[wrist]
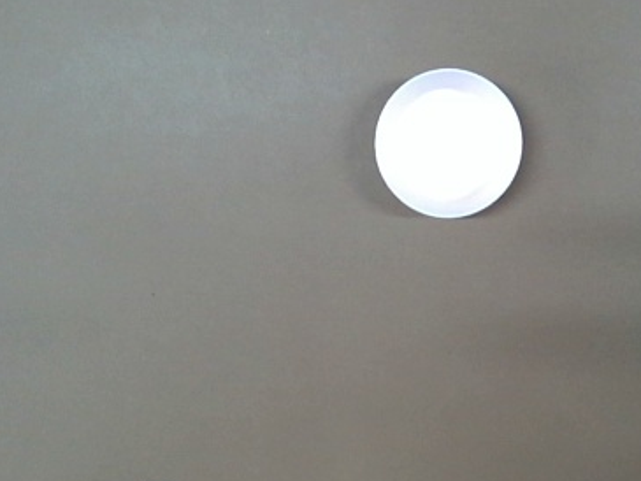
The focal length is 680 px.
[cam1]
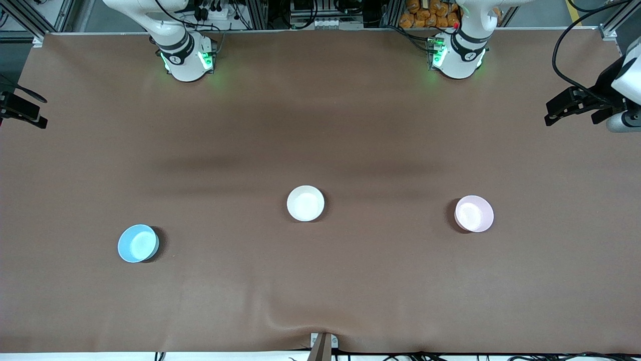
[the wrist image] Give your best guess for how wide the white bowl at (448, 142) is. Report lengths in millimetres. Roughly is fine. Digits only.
124

